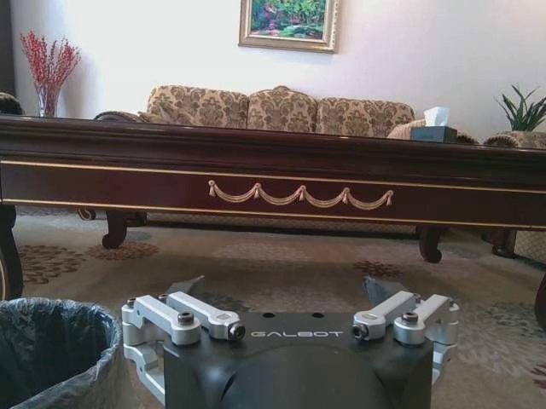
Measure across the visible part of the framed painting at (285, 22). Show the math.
Real span ≈ 77.6 cm
Edge pixels: (240, 20), (335, 26)
Apparent span = √((335 − 240)² + (26 − 20)²) = 95 px
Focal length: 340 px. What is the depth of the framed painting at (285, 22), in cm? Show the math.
Distance from the camera = focal length × real span ÷ apparent span = 340 × 77.6 ÷ 95 = 277.7 cm
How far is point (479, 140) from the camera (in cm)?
285.4
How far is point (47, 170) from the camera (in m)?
0.783
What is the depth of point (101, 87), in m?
2.721
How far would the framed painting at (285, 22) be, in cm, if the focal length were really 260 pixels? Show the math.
Distance from the camera = focal length × real span ÷ apparent span = 260 × 77.6 ÷ 95 = 212.4 cm
